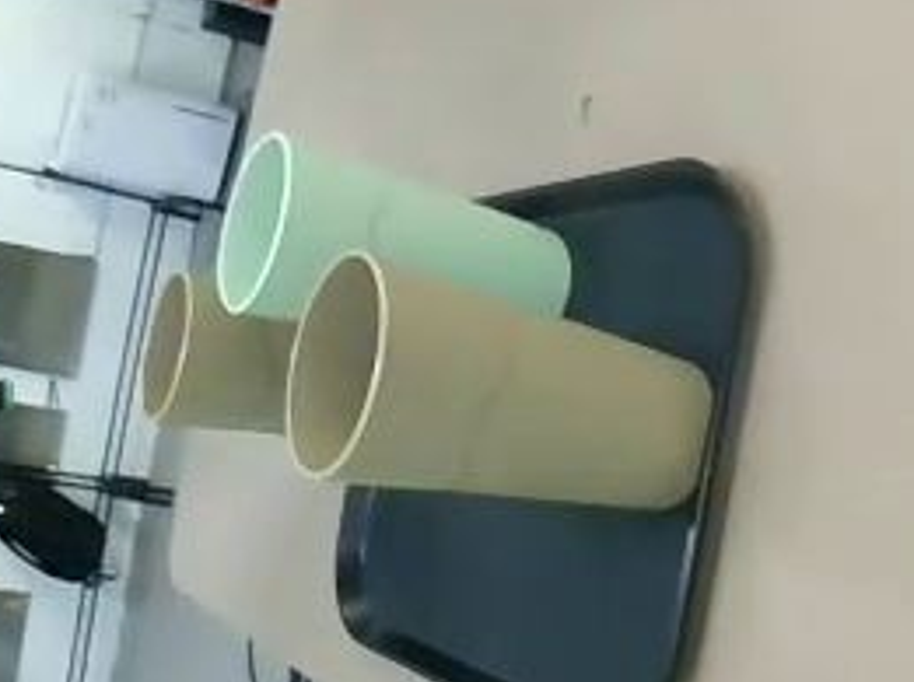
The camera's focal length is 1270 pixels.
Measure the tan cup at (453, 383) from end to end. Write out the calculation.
True size ≈ 16.8 cm
Edge pixels: (291, 357), (706, 426)
Apparent size = √((706 - 291)² + (426 - 357)²) = 421 px
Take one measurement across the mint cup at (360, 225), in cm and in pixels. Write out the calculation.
True size ≈ 15.2 cm
Edge pixels: (225, 225), (534, 225)
Apparent size = 534 - 225 = 309 px
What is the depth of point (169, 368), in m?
0.70
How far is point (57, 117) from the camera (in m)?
3.98
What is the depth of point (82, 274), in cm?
413.2
